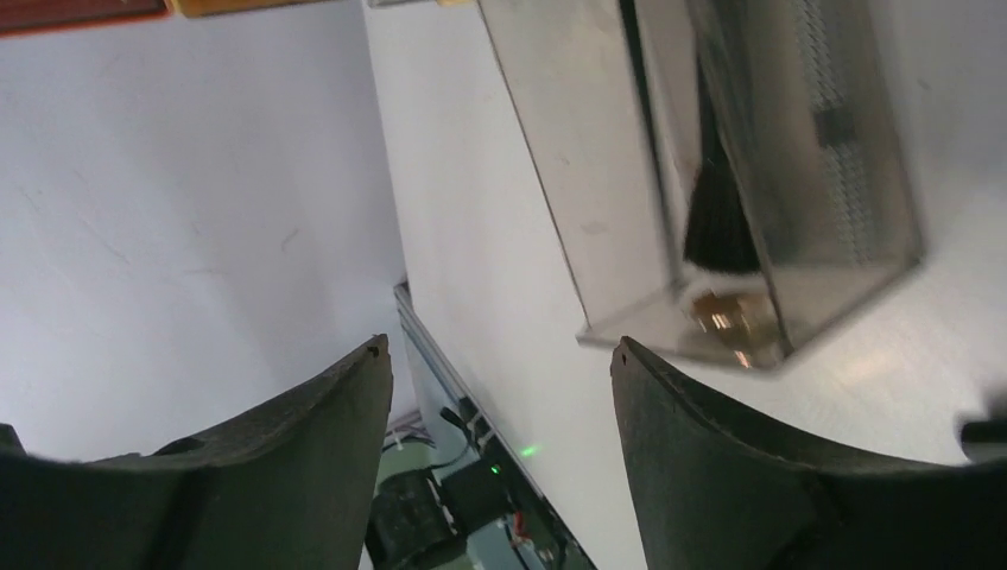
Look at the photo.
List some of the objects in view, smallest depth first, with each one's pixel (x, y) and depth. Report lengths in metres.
- black plastic part: [834, 125], 0.134 m
- gold metal object: [742, 322], 0.148 m
- black brush: [719, 239], 0.172 m
- clear plastic box: [606, 107], 0.222 m

